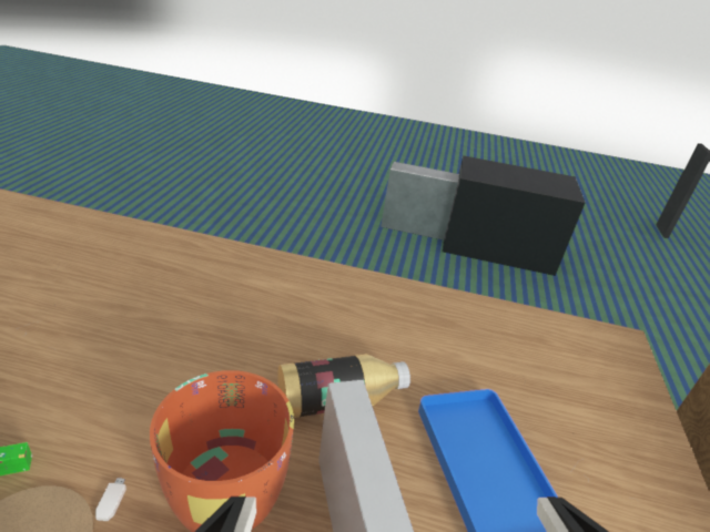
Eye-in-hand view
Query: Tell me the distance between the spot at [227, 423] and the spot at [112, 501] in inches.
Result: 5
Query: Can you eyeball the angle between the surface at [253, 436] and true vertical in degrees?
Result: 11
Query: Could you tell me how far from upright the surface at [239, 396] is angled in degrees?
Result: 2
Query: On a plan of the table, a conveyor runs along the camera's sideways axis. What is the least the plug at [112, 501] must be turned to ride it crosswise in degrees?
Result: 2
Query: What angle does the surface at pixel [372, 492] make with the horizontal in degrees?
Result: 0
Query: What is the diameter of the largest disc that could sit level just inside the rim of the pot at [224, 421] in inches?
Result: 4
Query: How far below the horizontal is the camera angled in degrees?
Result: 34
